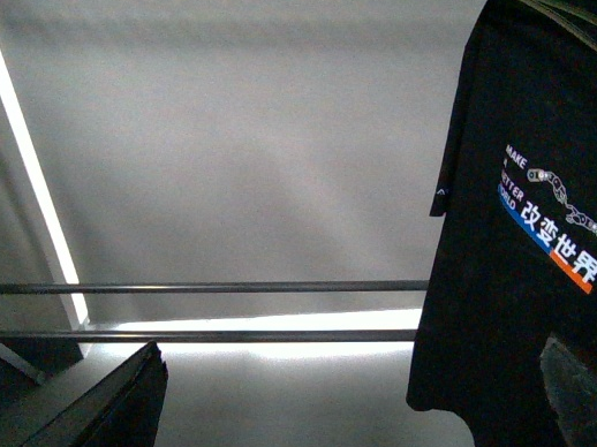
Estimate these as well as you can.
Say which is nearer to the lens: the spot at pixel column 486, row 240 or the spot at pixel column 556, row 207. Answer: spot at pixel column 556, row 207
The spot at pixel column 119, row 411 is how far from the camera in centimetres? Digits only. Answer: 8
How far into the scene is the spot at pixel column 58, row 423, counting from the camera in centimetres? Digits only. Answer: 7
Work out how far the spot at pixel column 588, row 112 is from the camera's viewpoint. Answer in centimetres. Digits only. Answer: 46
